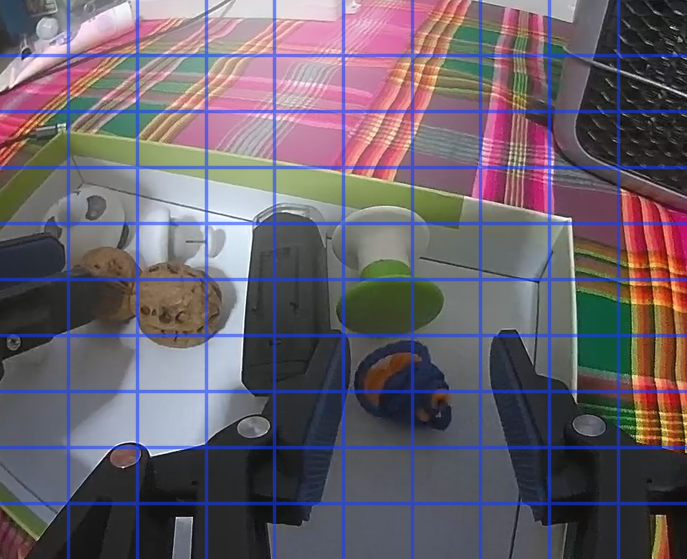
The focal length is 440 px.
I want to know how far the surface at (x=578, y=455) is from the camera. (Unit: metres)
About 0.068 m.
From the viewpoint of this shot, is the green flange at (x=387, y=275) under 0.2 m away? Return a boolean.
True
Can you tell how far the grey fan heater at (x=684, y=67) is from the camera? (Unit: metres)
About 0.127 m.
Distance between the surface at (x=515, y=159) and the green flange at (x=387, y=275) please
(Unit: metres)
About 0.126 m.
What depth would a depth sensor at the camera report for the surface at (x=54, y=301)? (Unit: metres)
About 0.115 m.
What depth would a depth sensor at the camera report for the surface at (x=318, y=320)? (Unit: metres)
About 0.136 m.
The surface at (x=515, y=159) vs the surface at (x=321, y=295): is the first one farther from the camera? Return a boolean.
True
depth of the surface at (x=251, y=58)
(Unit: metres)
About 0.283 m.
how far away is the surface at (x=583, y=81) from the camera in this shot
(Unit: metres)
About 0.160 m.
